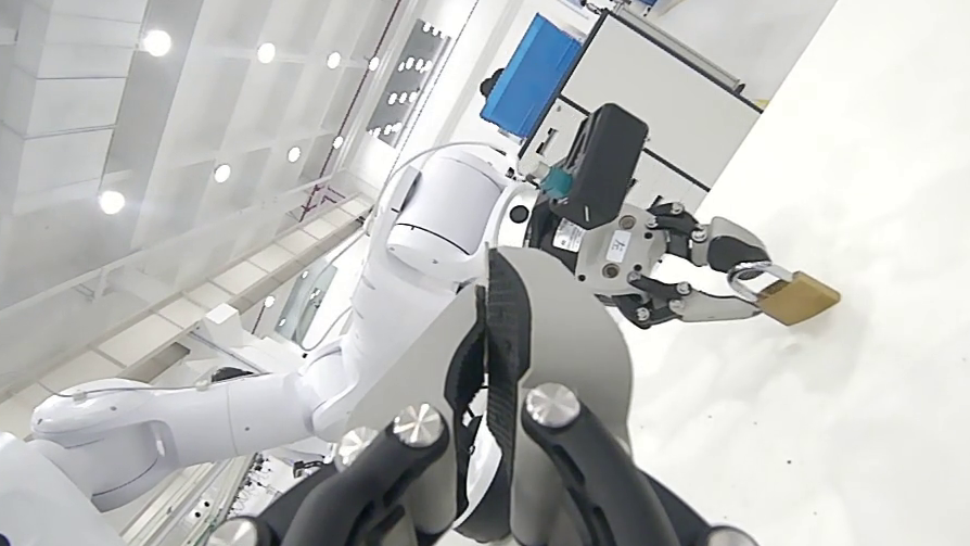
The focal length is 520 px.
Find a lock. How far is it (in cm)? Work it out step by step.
Pixel: (792, 297)
Edge pixels: (736, 266), (820, 313)
Size in pixels = √((820 - 736)² + (313 - 266)²) = 96 px
True size ≈ 6.5 cm
Distance = focal length × true size / size in pixels = 520 × 6.5 / 96 = 35.2 cm
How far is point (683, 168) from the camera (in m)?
2.299
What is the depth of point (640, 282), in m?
0.356
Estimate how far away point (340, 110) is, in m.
6.737
